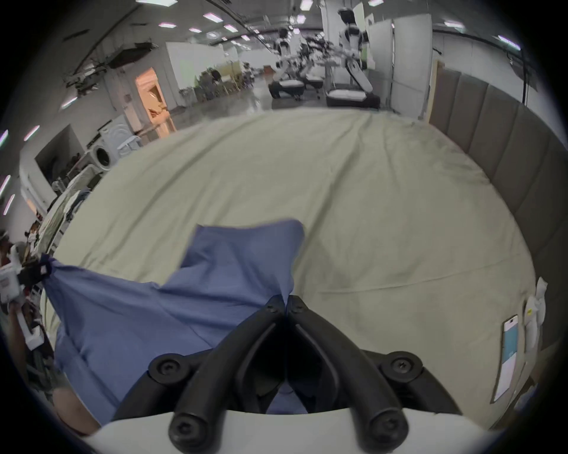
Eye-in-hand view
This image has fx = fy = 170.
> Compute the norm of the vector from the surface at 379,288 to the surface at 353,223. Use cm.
9.8 centimeters
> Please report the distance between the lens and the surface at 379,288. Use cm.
17.0 centimeters
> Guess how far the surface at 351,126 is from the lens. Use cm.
45.5 centimeters
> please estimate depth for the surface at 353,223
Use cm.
22.7 centimeters
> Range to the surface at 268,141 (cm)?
41.5 centimeters
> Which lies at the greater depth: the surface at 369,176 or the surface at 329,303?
the surface at 369,176
